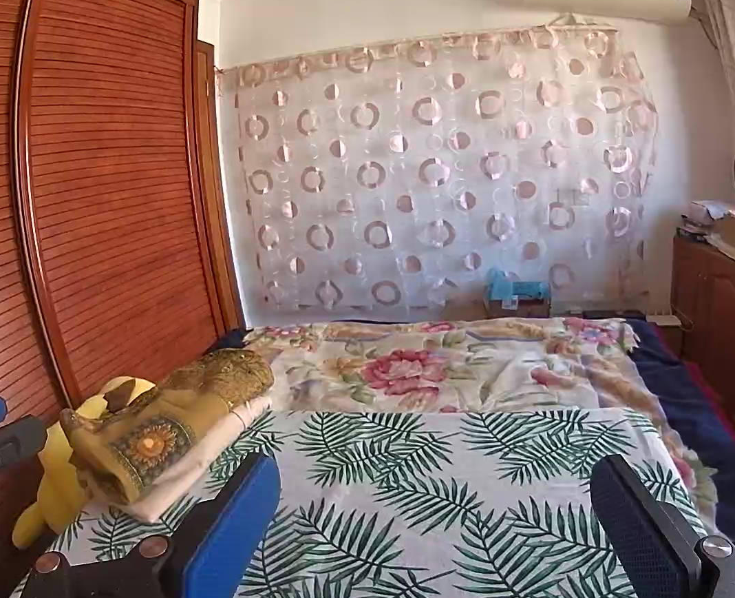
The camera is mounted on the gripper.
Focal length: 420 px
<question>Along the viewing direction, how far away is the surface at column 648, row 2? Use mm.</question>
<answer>1319 mm</answer>
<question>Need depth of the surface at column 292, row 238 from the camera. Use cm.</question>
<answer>227 cm</answer>
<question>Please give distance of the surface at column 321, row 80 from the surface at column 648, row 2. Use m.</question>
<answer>1.64 m</answer>
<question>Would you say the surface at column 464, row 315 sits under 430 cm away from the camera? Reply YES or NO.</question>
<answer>YES</answer>
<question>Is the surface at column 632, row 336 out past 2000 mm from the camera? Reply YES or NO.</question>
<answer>NO</answer>
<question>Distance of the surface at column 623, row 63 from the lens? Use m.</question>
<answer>1.58 m</answer>
